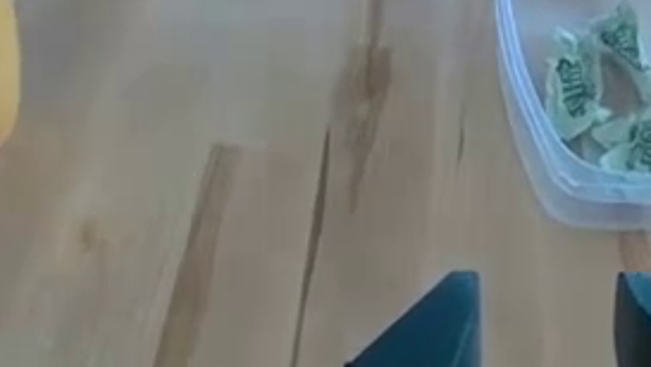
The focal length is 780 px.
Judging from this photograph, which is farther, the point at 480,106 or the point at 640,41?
the point at 640,41

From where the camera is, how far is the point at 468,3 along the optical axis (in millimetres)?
376

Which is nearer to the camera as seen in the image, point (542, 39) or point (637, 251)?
point (637, 251)

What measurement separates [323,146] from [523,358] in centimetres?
11.8

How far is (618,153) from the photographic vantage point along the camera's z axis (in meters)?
0.31

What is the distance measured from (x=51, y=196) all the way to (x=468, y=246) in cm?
15.4

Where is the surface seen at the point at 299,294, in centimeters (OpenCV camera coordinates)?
(-0.8, 3.9, 28.5)

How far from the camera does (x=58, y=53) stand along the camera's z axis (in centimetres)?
35.3

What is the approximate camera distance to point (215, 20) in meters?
0.37

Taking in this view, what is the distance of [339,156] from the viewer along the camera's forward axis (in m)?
0.32

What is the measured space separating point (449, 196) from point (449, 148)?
0.082 feet

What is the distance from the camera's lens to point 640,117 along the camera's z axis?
0.32 m

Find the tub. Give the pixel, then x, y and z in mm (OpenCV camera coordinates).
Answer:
[628,94], at (135, -40, 331)

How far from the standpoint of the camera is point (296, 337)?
0.28 meters

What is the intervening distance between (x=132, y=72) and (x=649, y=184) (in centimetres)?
21.6

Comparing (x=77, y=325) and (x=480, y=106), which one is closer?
(x=77, y=325)

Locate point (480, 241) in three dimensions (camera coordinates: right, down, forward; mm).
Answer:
(60, 23, 296)

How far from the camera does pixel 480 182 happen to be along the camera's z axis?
313mm
